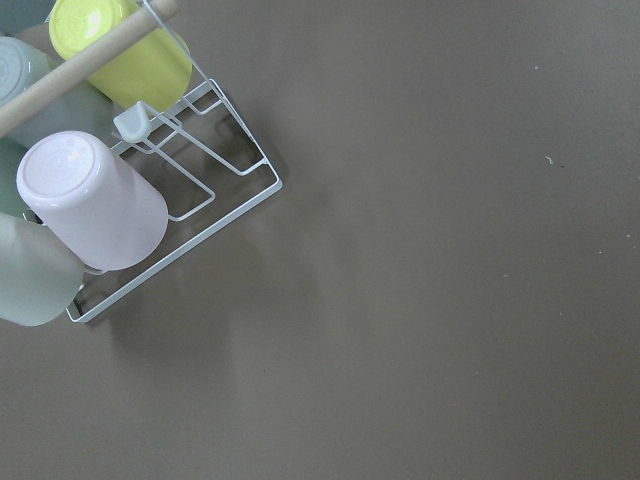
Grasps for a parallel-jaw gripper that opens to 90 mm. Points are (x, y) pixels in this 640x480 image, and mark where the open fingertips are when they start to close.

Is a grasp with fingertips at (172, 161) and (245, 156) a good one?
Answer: No

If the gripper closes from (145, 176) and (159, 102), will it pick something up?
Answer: Yes

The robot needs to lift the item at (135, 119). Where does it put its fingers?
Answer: [[117, 164], [183, 97]]

